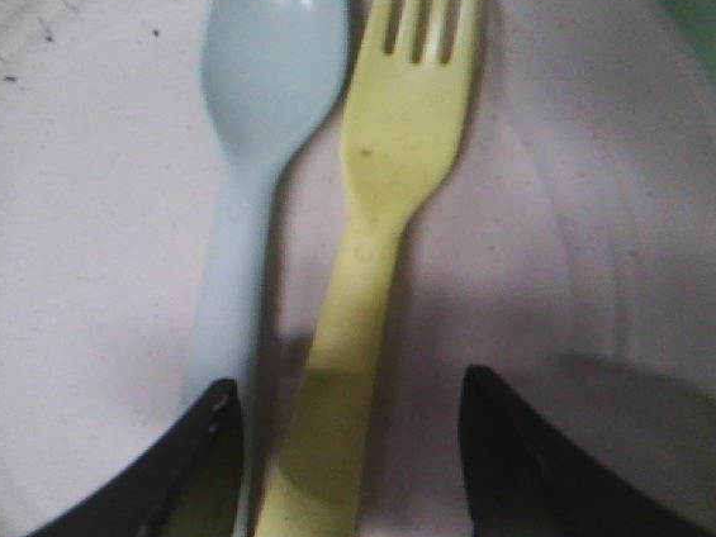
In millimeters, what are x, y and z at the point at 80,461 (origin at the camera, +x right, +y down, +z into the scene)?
(-63, 44, 142)

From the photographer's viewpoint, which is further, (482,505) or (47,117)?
(47,117)

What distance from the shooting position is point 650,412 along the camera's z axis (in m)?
0.118

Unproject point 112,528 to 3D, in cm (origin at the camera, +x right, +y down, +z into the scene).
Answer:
(-2.7, 2.8, 6.9)

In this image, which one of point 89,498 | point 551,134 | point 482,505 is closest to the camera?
point 89,498

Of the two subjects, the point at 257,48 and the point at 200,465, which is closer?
the point at 200,465

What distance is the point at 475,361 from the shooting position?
0.429 ft

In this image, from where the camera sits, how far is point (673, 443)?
115 millimetres

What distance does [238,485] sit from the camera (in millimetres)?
104

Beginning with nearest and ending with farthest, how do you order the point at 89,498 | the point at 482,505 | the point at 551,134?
the point at 89,498 → the point at 482,505 → the point at 551,134

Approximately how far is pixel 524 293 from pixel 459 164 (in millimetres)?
30

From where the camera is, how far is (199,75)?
0.428 ft

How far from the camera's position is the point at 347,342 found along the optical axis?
0.408ft

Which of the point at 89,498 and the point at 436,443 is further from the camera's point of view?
the point at 436,443

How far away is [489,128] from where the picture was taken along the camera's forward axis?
0.418 feet

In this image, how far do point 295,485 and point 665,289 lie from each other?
8.0 centimetres

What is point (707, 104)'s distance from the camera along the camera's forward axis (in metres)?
0.104

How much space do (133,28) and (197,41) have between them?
0.015m

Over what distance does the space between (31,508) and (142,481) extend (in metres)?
0.084

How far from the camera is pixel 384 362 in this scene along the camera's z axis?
0.437ft

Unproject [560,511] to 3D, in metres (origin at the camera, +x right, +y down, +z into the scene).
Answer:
(0.023, 0.027, 0.071)

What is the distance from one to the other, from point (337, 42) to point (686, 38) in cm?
7.1

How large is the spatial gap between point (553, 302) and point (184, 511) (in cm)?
8.2
